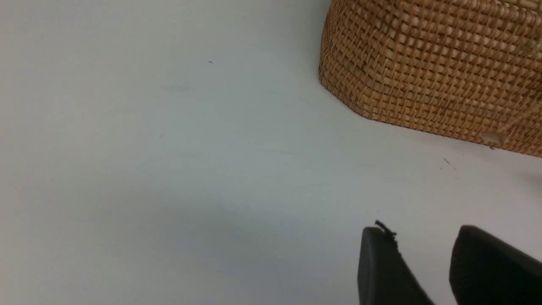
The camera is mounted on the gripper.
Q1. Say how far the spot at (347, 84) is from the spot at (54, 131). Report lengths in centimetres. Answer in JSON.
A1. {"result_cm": 23.0}

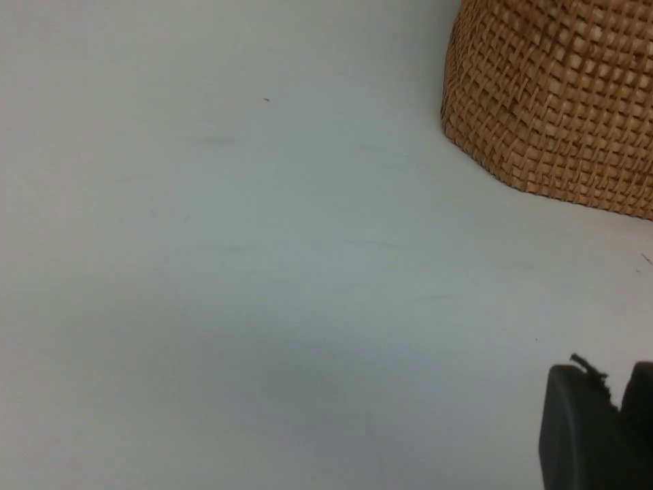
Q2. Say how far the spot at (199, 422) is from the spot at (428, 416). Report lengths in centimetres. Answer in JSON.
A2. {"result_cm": 8.3}

